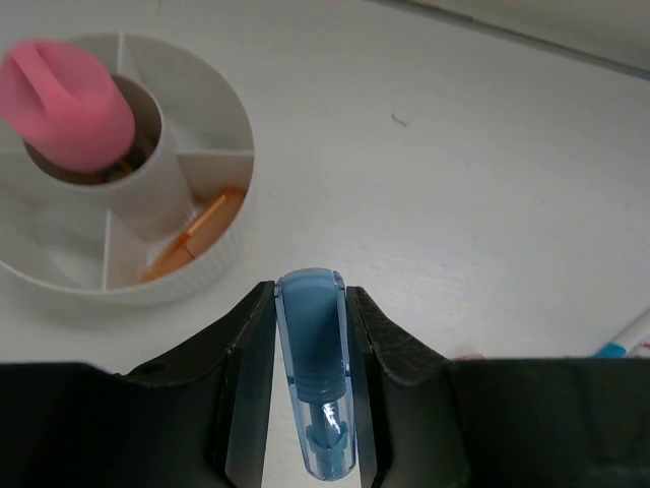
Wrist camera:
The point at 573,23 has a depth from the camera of 386 mm.
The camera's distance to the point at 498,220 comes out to 338 mm.
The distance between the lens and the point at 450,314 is 312 mm.
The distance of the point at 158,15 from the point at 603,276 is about 442 mm.
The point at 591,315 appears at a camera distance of 331 mm.
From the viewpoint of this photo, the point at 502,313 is 319 mm away.
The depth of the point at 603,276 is 341 mm.
